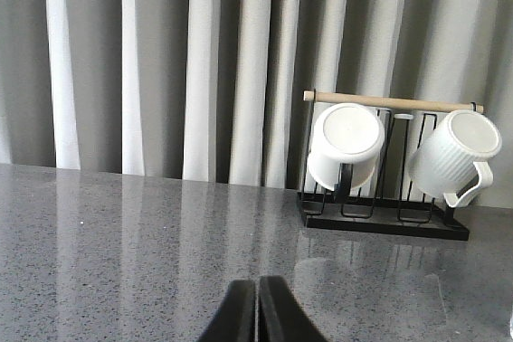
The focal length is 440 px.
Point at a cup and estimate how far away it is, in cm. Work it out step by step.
Position in the image: (348, 130)
Edges: (339, 183), (354, 104)
Apparent size = sqrt((354 - 339)^2 + (183 - 104)^2) = 80 px
True size ≈ 10.3 cm
Depth = focal length * true size / apparent size = 440 * 10.3 / 80 = 56.6 cm
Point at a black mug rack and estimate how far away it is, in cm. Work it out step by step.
Position in the image: (326, 208)
Edges: (382, 232), (393, 99)
Apparent size = sqrt((393 - 382)^2 + (232 - 99)^2) = 133 px
True size ≈ 18.5 cm
Depth = focal length * true size / apparent size = 440 * 18.5 / 133 = 61.2 cm
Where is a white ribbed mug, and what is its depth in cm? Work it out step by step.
Position in the image: (465, 140)
Edges: (431, 134), (489, 185)
Apparent size = sqrt((489 - 431)^2 + (185 - 134)^2) = 77 px
True size ≈ 9.6 cm
Depth = focal length * true size / apparent size = 440 * 9.6 / 77 = 54.9 cm
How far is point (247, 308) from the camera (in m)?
0.097
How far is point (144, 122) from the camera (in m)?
0.760
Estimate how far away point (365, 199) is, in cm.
71.0
